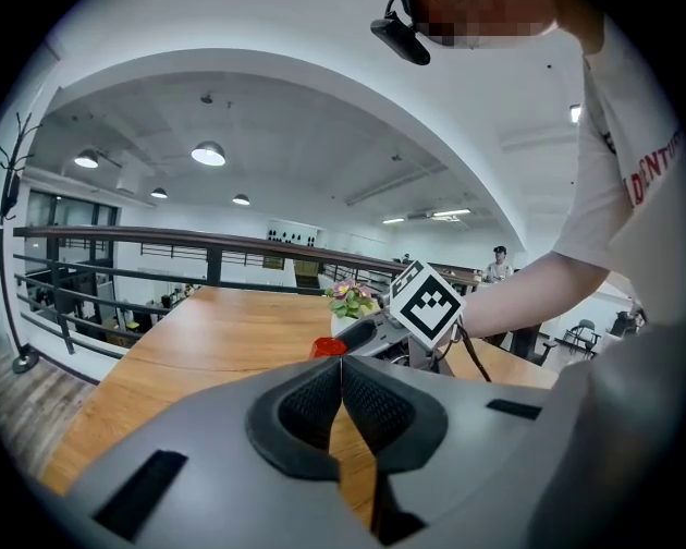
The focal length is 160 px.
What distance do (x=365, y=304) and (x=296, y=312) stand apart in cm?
25.4

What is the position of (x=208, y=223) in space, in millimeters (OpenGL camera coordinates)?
(-4246, 1623, -4221)

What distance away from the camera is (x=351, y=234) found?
524.1 centimetres

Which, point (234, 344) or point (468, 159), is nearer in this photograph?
point (234, 344)

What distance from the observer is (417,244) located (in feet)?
16.728

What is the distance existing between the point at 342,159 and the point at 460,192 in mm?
2918

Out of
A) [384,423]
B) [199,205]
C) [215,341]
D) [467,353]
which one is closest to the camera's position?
[384,423]

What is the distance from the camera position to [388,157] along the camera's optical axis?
2924mm

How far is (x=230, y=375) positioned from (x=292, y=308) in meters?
0.345

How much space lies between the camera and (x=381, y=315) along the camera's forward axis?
234mm

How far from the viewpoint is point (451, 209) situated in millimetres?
4056

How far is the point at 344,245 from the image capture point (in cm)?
518.7

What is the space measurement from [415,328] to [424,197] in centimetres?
503.4

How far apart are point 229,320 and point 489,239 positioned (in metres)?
5.677

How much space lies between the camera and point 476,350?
0.425 m

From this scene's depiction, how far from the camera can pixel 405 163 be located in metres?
3.006

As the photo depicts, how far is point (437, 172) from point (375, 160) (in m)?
1.350

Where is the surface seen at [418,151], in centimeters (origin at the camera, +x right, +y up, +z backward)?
(142.8, 231.5, -253.2)

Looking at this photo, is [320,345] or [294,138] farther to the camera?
[294,138]

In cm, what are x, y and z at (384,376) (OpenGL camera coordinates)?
(2.1, -5.1, -7.3)

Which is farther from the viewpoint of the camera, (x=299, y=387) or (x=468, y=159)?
(x=468, y=159)

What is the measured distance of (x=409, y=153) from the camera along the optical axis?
262.8 cm

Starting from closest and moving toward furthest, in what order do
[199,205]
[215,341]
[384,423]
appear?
[384,423] < [215,341] < [199,205]
